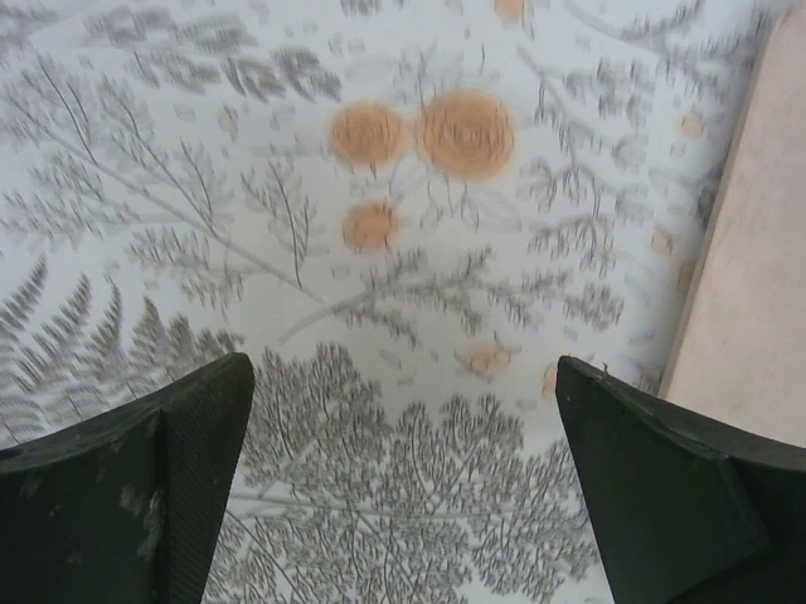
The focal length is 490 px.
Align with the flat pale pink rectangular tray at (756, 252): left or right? Right.
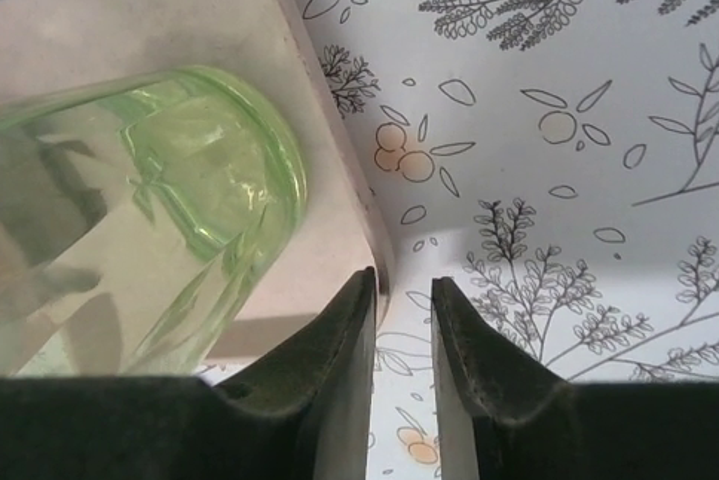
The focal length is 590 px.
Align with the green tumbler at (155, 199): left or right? Left.
